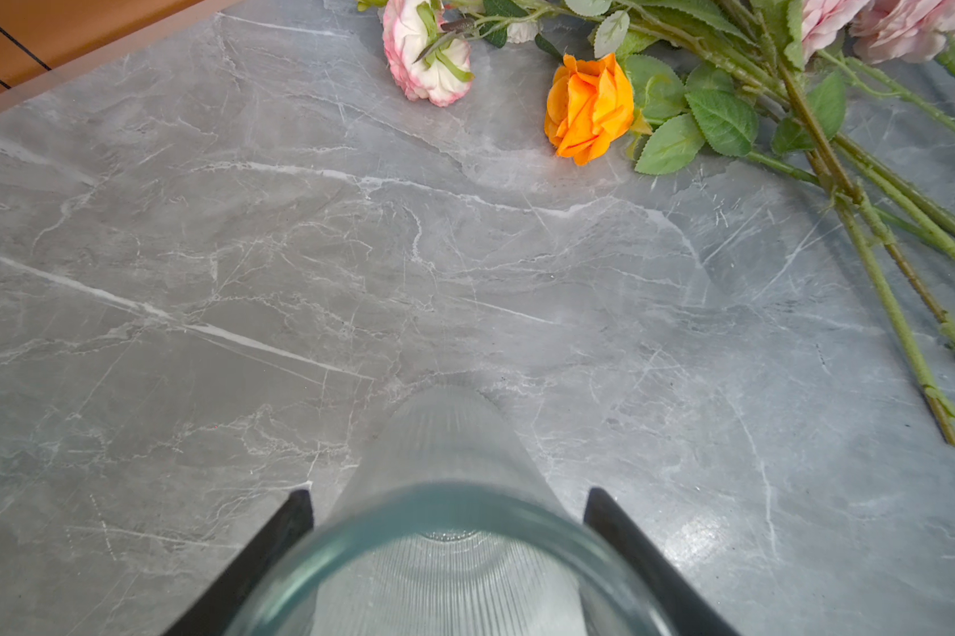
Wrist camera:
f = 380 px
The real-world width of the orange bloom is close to 2.3 inches.
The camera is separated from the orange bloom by 9.9 inches.
